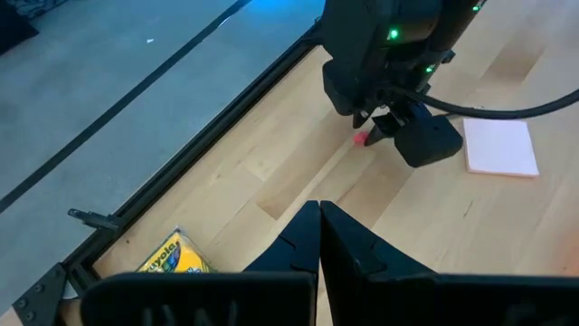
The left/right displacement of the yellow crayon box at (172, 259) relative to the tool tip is 0.144 m to the left.
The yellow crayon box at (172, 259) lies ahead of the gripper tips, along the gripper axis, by 0.173 m.
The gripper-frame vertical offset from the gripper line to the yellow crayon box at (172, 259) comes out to 0.153 m down.
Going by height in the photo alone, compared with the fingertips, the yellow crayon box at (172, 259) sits lower.
